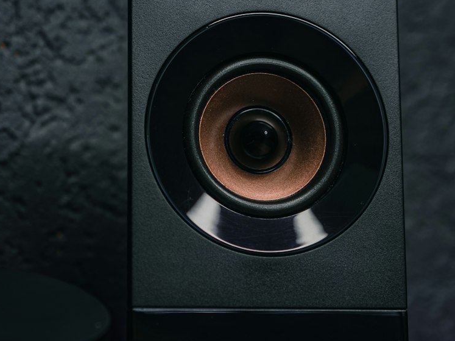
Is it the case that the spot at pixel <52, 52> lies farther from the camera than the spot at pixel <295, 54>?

Yep

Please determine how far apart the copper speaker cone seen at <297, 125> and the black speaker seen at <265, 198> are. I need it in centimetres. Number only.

3.2

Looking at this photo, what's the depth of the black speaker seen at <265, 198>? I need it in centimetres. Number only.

42.5

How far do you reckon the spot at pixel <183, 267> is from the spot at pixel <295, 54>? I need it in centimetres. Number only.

9.4

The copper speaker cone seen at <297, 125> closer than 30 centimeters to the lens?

Nope

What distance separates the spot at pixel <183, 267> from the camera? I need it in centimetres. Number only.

40.6

